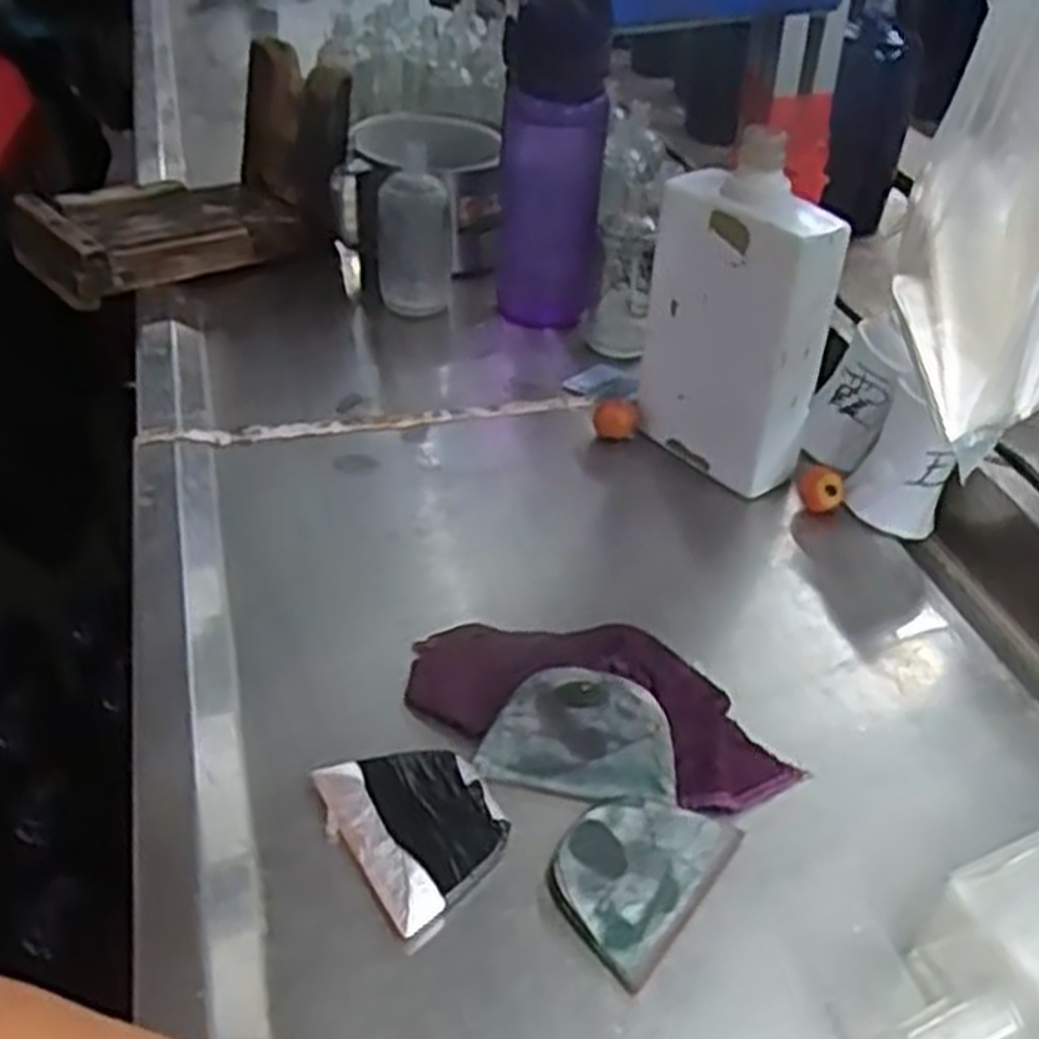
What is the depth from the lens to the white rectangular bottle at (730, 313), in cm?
64.3
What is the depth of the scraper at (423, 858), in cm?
43.9
